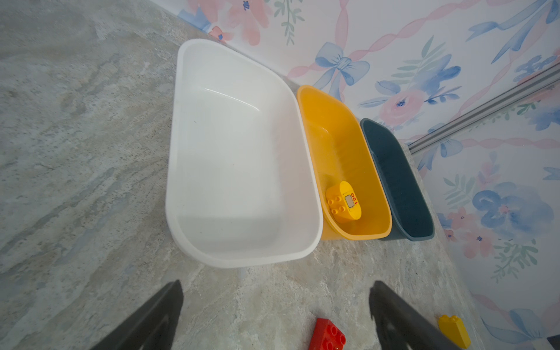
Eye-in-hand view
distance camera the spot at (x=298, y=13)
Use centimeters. Around 36.1 centimeters.
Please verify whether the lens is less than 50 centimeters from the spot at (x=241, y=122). yes
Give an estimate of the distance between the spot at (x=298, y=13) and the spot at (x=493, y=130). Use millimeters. Roughly 693 millimeters.
